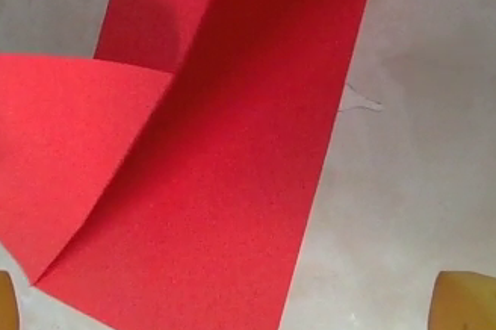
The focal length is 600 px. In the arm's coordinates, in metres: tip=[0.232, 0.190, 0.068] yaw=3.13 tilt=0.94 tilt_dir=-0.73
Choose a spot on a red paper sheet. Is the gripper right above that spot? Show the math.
Red paper sheet: at (145, 176)
Going straight down, the gripper lands at: (409, 253)
Error right in the picture ≈ -0.086 m
Error up in the picture ≈ 0.015 m
Picture right, in the arm's axes = (cos(yaw), sin(yaw)) = (cos(3.13), sin(3.13)) = (-1.000, 0.012)
Picture up, in the arm's axes = (-sin(yaw), cos(yaw)) = (-0.012, -1.000)
Move = error right * picture right + error up * picture up = -0.086 * (-1.000, 0.012) + 0.015 * (-0.012, -1.000) = (0.086, -0.016) m
New position = tip + move = (0.232, 0.190) + (0.086, -0.016) = (0.318, 0.174) m
Length of the move = sqrt(0.086^2 + (-0.016)^2) = 0.087 m
Lined up (within 0.02 m)? 0.087 >= 0.02, so no
